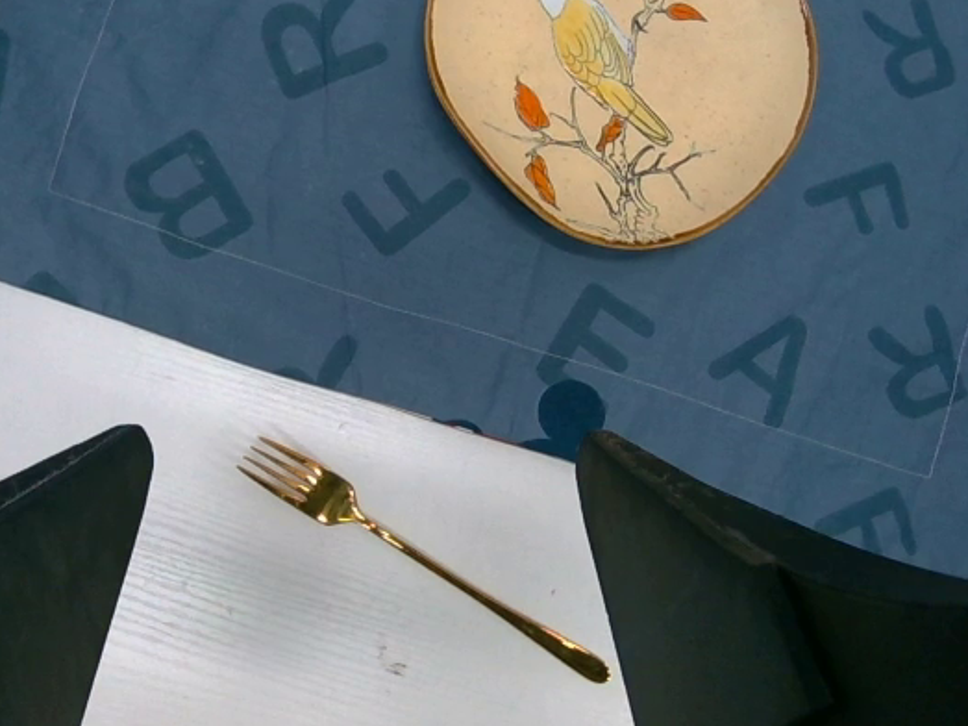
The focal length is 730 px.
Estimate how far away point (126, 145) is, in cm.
34.1
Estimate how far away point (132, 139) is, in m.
0.341
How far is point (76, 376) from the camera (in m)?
0.335
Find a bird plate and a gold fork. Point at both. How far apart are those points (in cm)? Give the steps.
Bird plate: pixel (622, 52), depth ≈ 36.9 cm
Gold fork: pixel (297, 478), depth ≈ 34.4 cm
Gap across the image ≈ 26.9 cm
Depth gap = 36.9 - 34.4 = 2.5 cm
Distance = sqrt(gap across the image^2 + depth gap^2) = sqrt(26.9^2 + 2.5^2) = 27.0 cm
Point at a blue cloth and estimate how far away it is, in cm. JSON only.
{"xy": [202, 149], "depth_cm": 34.6}
